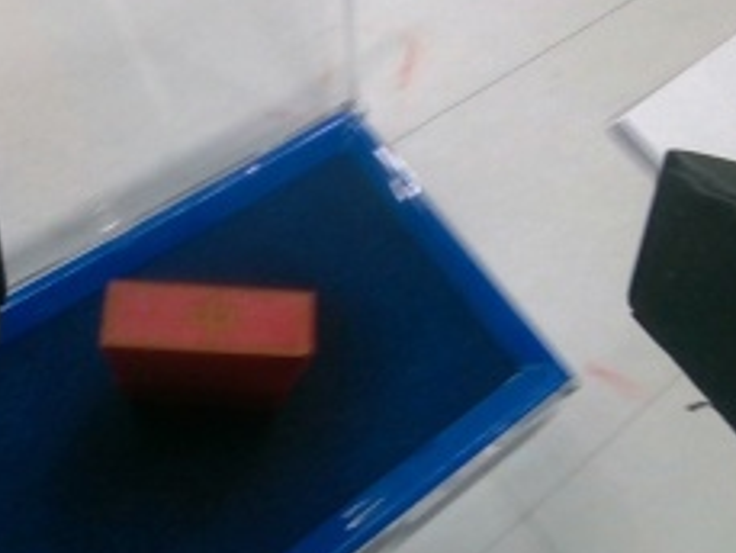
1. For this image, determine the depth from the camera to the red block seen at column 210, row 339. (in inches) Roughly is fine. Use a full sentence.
The red block seen at column 210, row 339 appears at a camera distance of 4 inches.
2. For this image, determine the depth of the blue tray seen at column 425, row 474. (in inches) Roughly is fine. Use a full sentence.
The blue tray seen at column 425, row 474 appears at a camera distance of 6 inches.
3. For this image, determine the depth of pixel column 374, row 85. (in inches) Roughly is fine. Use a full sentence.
Pixel column 374, row 85 appears at a camera distance of 8 inches.
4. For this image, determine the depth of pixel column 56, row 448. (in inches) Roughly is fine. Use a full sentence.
Pixel column 56, row 448 appears at a camera distance of 5 inches.
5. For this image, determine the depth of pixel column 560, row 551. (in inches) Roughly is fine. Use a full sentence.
Pixel column 560, row 551 appears at a camera distance of 6 inches.
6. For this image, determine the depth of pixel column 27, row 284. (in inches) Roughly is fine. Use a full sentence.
Pixel column 27, row 284 appears at a camera distance of 5 inches.
